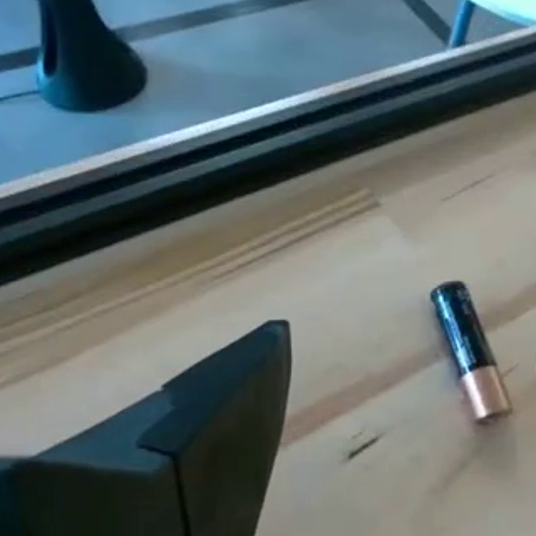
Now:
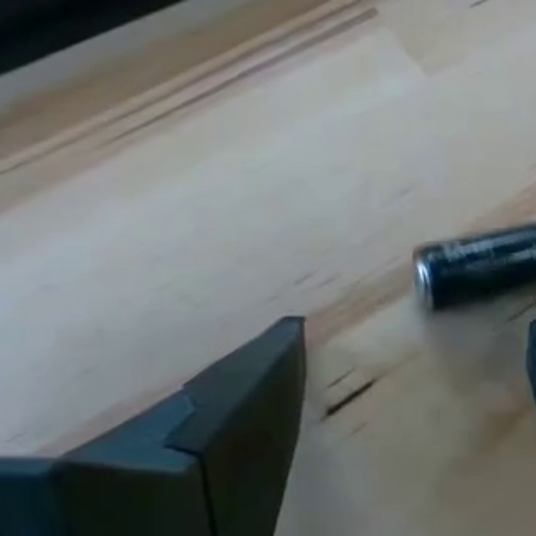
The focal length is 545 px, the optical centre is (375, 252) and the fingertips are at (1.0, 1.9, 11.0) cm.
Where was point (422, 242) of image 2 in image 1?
[415, 349]
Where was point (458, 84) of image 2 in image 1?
[432, 250]
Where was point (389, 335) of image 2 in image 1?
[391, 407]
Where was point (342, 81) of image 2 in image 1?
[360, 246]
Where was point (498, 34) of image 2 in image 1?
[457, 219]
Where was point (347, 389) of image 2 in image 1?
[360, 442]
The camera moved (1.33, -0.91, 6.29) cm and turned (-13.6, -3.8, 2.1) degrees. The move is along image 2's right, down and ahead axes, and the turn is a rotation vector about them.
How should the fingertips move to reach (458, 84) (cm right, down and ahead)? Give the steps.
Same point in image 1: (432, 250)
Lens distortion: small
With the camera's turn undone = (432, 250) rotated by (13.6, 3.8, -2.1) degrees = (469, 114)
Parallax in y = 114 − 84 = 30 px
Pixels from centre = 114 − 252 = -138 px
Depth = (focal length × move down − pixels from centre × move ahead) / parallax = (545 × (-0.91) − (-138) × 6.29) / 30 = (-495.95 − (-868.02)) / 30 = 372.07 / 30 = 12.4 cm
Right of the camera = (x − centre x) × depth / focal length = (458 − 375) × 12.4 / 545 = 1.9 cm
Down from the camera = (y − centre y) × depth / focal length = (84 − 252) × 12.4 / 545 = -3.8 cm
Offset = (right, down, depth) − fingertips = (1.9, -3.8, 12.4) − (1.0, 1.9, 11.0) = (0.9, -5.7, 1.4) cm
Between the fingers? no
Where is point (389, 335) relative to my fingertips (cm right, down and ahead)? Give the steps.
Same point in image 1: (391, 407)
Lens distortion: small
With the camera's turn undone = (391, 407) rotated by (13.6, 3.8, -2.1) degrees = (429, 273)
Parallax in y = 273 − 335 = -62 px
Pixels from centre = 273 − 252 = 21 px
Depth = (focal length × move down − pixels from centre × move ahead) / parallax = (545 × (-0.91) − 21 × 6.29) / (-62) = (-495.95 − 132.09) / (-62) = -628.04 / (-62) = 10.1 cm
Right of the camera = (x − centre x) × depth / focal length = (389 − 375) × 10.1 / 545 = 0.3 cm
Down from the camera = (y − centre y) × depth / focal length = (335 − 252) × 10.1 / 545 = 1.5 cm
Offset = (right, down, depth) − fingertips = (0.3, 1.5, 10.1) − (1.0, 1.9, 11.0) = (-0.7, -0.4, -0.9) cm
Between the fingers? yes
